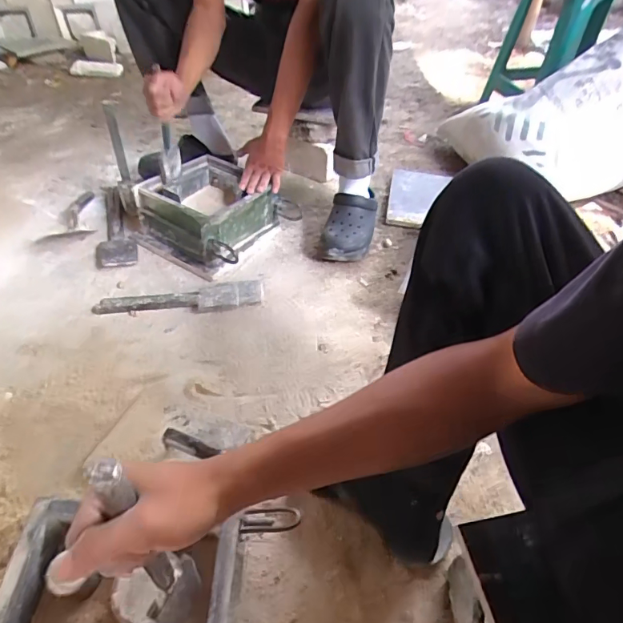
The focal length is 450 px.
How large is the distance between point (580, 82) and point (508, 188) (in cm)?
105.3

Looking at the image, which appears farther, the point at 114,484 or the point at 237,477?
the point at 237,477

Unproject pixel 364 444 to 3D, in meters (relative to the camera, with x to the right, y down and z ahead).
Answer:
(0.042, 0.104, 0.353)

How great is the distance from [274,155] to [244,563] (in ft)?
2.682

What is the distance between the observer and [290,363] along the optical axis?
0.826 meters

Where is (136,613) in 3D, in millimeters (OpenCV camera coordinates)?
(-178, 307, 457)

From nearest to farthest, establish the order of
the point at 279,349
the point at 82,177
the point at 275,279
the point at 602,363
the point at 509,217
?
the point at 602,363 → the point at 509,217 → the point at 279,349 → the point at 275,279 → the point at 82,177

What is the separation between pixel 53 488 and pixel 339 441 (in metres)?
0.537

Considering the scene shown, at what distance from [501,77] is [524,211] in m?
1.491

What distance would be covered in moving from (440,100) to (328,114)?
95.0 cm

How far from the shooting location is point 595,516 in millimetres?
308

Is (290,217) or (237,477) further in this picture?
(290,217)

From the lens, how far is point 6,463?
26.63 inches

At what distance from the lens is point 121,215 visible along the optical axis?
1.022 meters

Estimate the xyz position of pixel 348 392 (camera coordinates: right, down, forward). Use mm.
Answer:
(66, 143, 794)

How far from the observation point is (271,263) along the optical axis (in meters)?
1.005

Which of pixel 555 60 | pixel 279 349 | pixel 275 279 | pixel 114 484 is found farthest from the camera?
pixel 555 60

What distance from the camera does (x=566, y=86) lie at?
1.223 metres

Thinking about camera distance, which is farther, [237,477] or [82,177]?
[82,177]

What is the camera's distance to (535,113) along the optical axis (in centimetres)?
121.4

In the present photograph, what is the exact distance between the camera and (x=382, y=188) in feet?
4.057

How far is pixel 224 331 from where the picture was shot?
85.6 cm

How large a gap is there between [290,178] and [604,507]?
3.504ft
